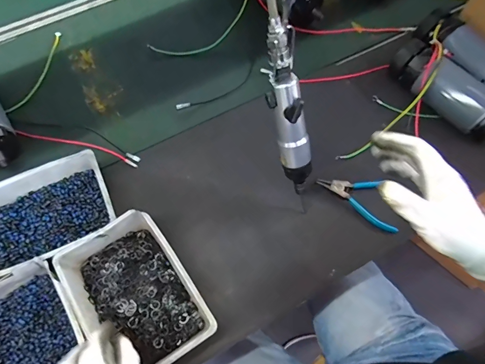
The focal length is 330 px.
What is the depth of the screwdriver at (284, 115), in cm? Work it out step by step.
Edges: (272, 18), (298, 193)
Actual span across the line of sight ~ 21.8 cm
Apparent span = sqrt((298 - 272)**2 + (193 - 18)**2) = 177 px
Distance from the camera = focal length * actual span / apparent span = 330 * 21.8 / 177 = 40.6 cm
